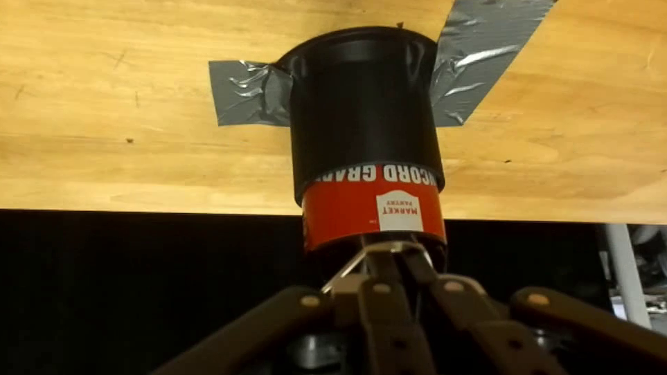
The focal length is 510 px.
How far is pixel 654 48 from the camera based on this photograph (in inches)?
11.74

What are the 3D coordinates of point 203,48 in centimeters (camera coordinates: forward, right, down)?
(25.7, -6.7, -7.1)

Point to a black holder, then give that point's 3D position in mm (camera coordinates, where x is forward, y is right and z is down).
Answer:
(365, 115), at (246, 15, -34)

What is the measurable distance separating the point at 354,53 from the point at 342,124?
0.037 m

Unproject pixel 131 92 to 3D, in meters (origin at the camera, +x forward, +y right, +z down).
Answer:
(0.289, -0.117, -0.055)

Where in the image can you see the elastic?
[345, 269]

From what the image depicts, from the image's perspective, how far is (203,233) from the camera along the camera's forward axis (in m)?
0.717

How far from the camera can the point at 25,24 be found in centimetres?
22.8

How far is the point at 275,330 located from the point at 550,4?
22.2cm

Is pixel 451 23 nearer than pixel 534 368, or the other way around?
pixel 534 368

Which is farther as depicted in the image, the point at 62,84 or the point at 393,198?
the point at 62,84

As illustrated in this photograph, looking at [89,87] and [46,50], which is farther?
[89,87]

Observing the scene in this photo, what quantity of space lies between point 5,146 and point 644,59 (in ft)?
1.330

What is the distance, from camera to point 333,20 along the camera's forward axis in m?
0.247

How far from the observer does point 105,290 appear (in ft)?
2.124

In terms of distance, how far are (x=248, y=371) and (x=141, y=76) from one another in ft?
0.729

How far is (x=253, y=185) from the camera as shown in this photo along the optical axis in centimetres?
42.6

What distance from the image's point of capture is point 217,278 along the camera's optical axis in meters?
0.697

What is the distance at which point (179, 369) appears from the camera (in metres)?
0.094
